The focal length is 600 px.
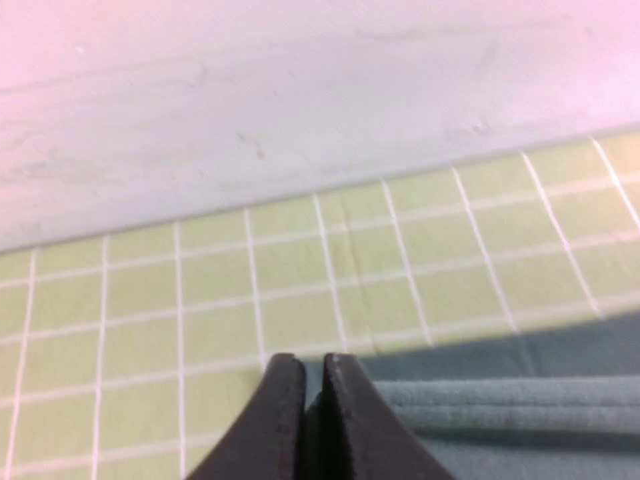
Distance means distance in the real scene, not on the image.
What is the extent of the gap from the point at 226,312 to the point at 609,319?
0.728 ft

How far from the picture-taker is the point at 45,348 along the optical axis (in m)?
0.368

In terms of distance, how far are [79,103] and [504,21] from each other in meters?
0.227

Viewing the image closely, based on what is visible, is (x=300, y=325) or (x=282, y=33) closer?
(x=282, y=33)

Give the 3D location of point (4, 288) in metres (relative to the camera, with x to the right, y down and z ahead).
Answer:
(-0.210, 0.032, 0.396)

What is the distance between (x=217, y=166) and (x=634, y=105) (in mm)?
272

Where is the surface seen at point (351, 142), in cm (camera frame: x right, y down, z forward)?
(1.9, -6.1, 37.7)

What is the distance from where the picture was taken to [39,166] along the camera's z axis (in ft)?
1.134

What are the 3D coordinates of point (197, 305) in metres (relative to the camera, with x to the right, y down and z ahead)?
(-0.077, 0.041, 0.376)

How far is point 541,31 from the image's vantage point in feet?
1.091

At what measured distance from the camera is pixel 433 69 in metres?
0.340

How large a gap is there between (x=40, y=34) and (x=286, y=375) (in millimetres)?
241

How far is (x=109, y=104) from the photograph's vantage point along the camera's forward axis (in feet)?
1.041

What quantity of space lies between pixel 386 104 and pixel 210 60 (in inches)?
4.24

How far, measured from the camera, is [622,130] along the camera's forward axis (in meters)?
0.419

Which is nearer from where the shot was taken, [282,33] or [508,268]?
[282,33]

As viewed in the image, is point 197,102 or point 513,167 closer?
point 197,102

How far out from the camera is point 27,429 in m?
0.340

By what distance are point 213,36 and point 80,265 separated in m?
0.193

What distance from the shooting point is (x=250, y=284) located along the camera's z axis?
1.248 ft

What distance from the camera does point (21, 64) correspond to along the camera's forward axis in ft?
0.939
